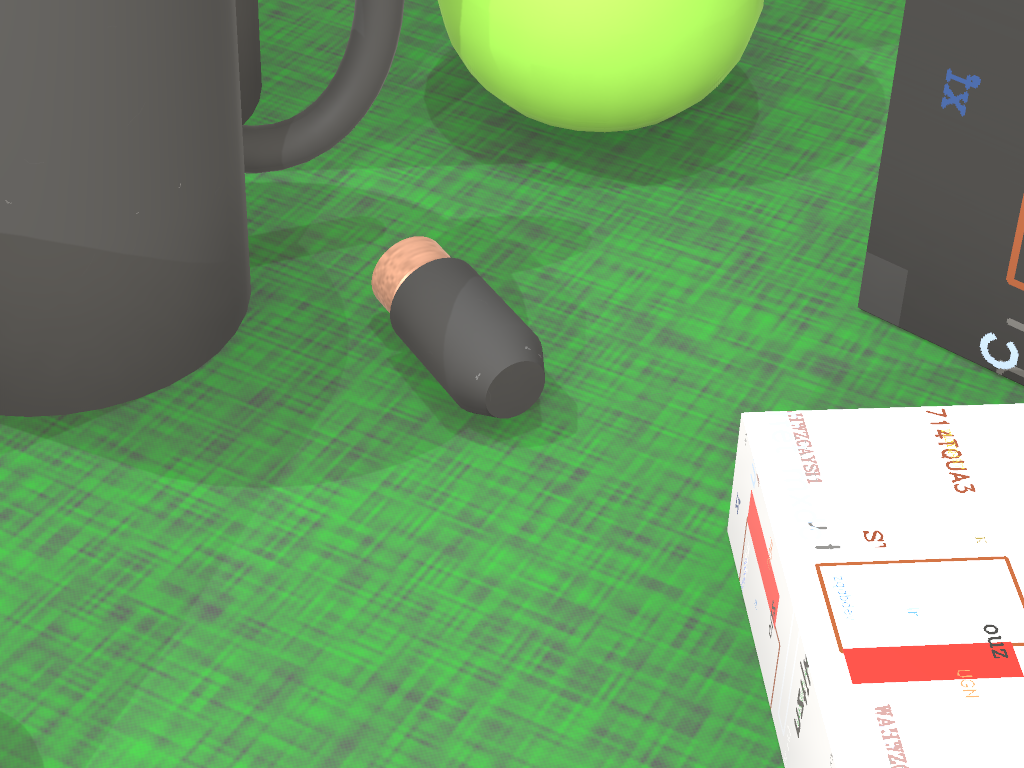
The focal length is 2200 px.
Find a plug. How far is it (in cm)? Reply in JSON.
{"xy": [460, 329], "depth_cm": 42.3}
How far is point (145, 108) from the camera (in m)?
0.397
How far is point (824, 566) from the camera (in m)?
0.357
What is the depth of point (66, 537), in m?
0.401
